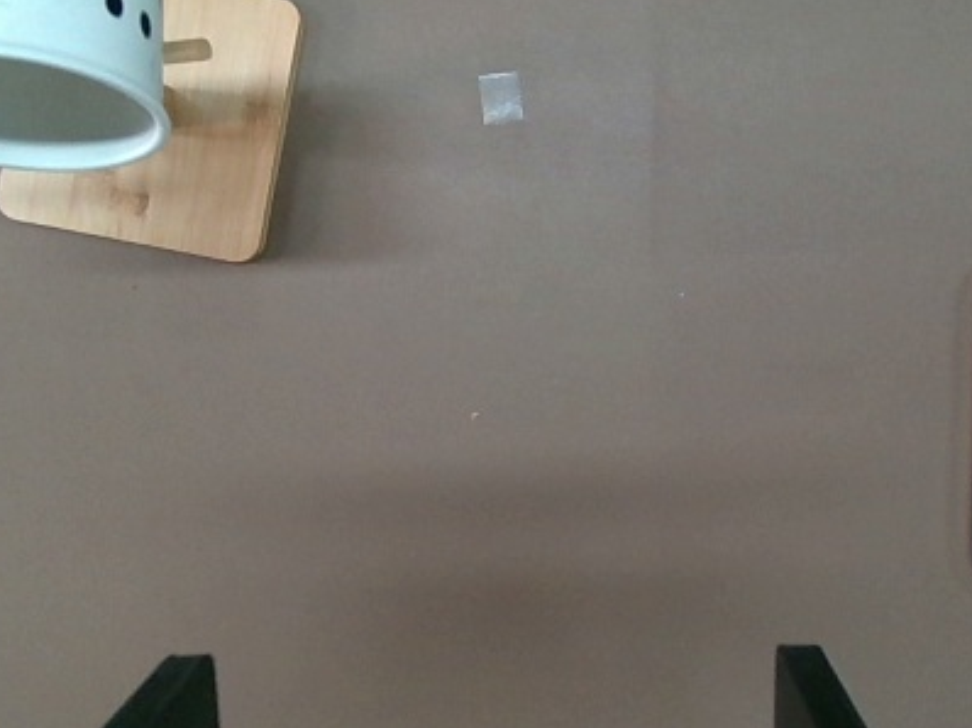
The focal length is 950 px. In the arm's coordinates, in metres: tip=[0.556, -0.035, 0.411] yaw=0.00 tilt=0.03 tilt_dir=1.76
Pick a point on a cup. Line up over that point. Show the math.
Cup: at (3, 20)
Spot straight below the gripper: (550, 372)
Error right in the picture ≈ -0.155 m
Error up in the picture ≈ 0.146 m
Picture right, in the arm's axes = (cos(yaw), sin(yaw)) = (cos(0.00), sin(0.00)) = (1.000, 0.000)
Picture up, in the arm's axes = (-sin(yaw), cos(yaw)) = (0.000, 1.000)
Move = error right × picture right + error up × picture up = -0.155 × (1.000, 0.000) + 0.146 × (0.000, 1.000) = (-0.155, 0.146) m
New position = tip + move = (0.556, -0.035) + (-0.155, 0.146) = (0.401, 0.111) m
Distance to move = √((-0.155)² + 0.146²) = 0.213 m
Lined up to begin with (within 0.02 m)? 0.213 ≥ 0.02, so no
